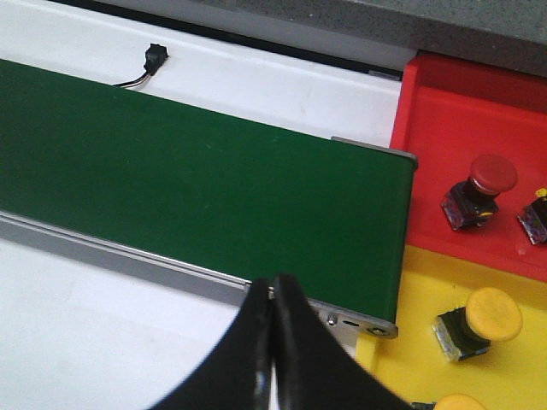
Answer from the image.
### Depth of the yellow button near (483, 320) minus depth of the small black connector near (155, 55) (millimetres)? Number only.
-230

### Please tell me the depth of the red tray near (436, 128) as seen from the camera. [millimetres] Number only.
475

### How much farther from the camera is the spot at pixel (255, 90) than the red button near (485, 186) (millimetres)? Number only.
152

